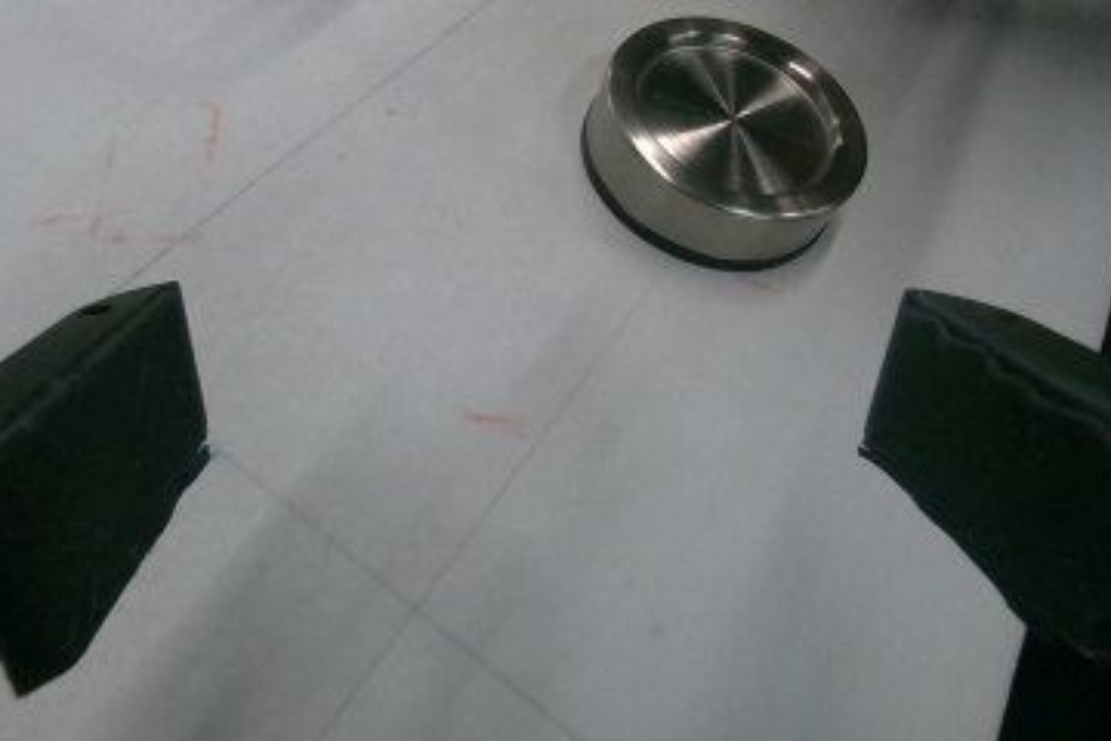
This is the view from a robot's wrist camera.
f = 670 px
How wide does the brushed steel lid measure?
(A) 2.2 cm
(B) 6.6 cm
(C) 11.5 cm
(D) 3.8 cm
B
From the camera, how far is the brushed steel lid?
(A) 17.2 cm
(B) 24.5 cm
A
